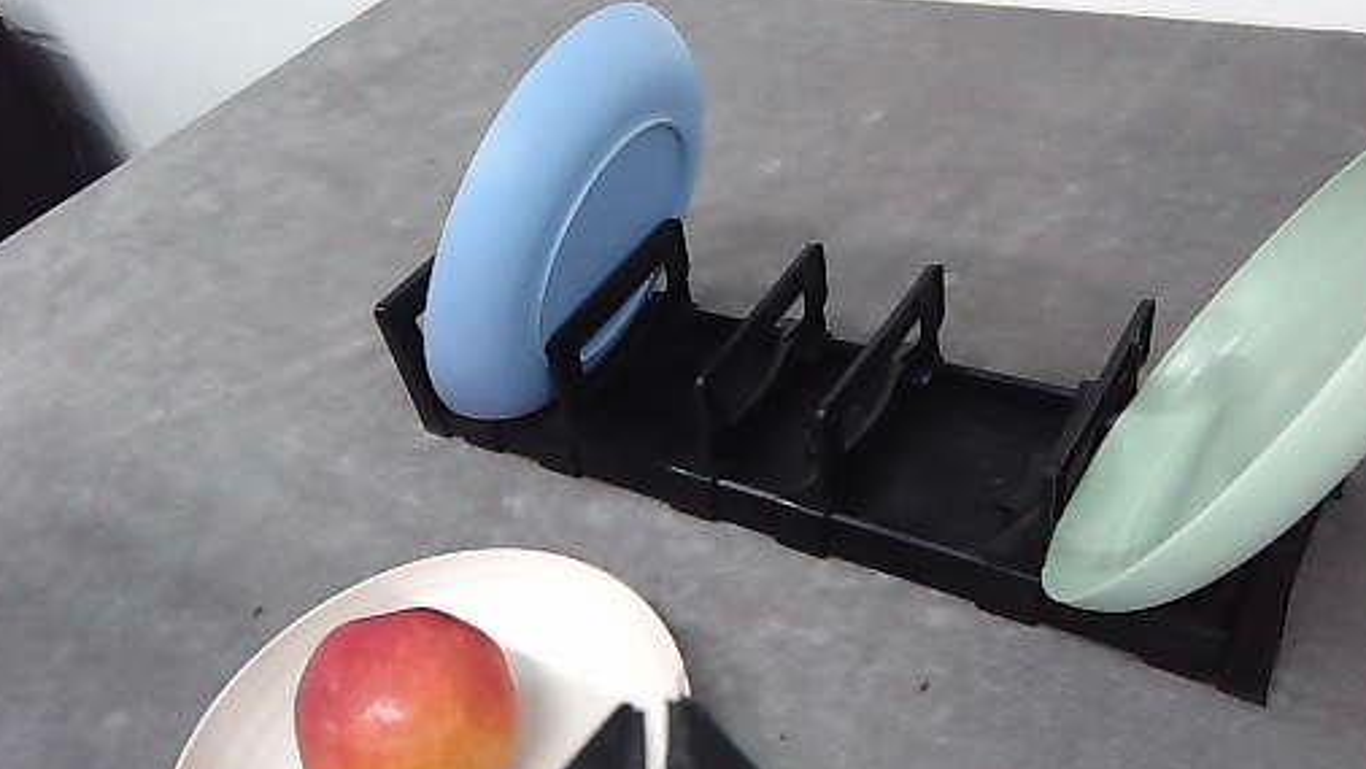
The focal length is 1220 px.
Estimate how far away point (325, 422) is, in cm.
65.2
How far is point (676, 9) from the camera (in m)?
0.947
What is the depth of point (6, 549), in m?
0.629
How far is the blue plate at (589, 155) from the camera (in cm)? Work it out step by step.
Actual span ~ 18.3 cm
Edge pixels: (432, 385), (679, 38)
Apparent span = sqrt((679 - 432)**2 + (385 - 38)**2) = 426 px
Distance from the camera = focal length * actual span / apparent span = 1220 * 18.3 / 426 = 52.4 cm
